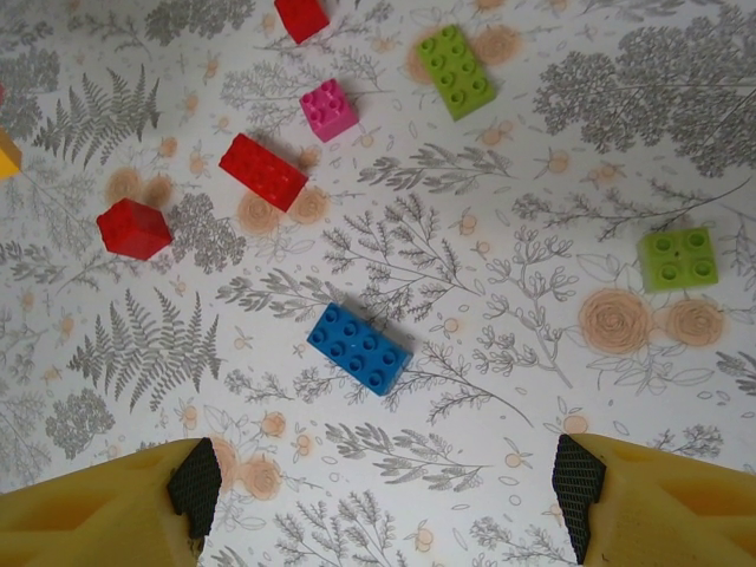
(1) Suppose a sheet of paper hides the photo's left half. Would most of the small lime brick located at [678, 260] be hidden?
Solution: No.
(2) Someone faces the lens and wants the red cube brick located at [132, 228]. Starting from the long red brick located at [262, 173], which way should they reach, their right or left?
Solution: Right.
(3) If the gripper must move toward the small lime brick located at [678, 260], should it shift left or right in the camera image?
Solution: Right.
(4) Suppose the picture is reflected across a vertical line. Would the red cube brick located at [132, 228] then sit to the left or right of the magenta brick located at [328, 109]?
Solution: Right.
